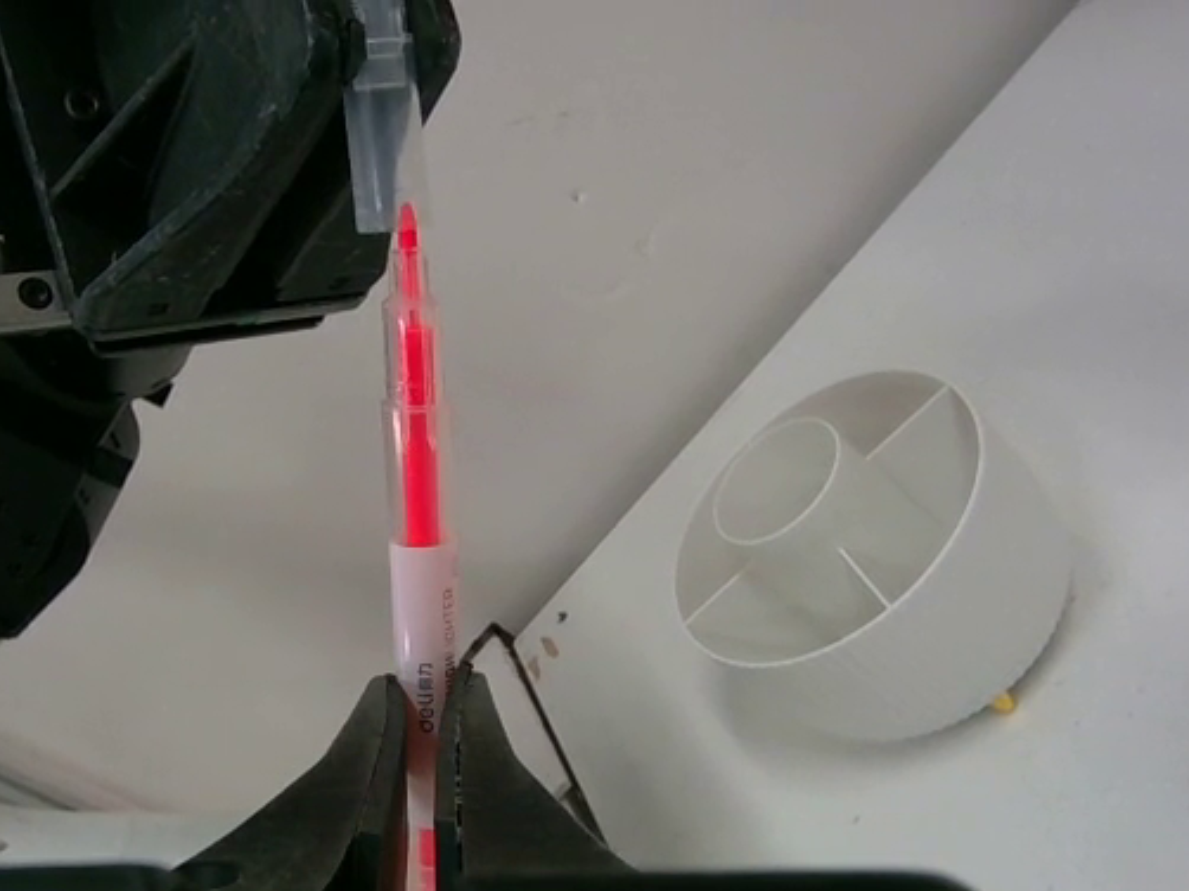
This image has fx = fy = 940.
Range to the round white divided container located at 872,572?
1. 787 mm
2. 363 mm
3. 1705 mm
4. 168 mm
2
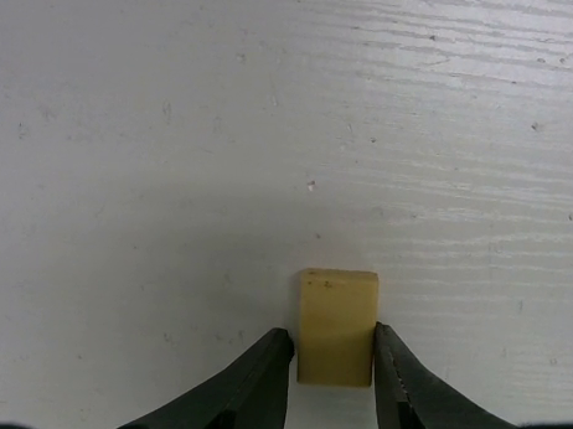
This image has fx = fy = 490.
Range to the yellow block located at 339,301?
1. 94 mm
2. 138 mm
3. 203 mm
2
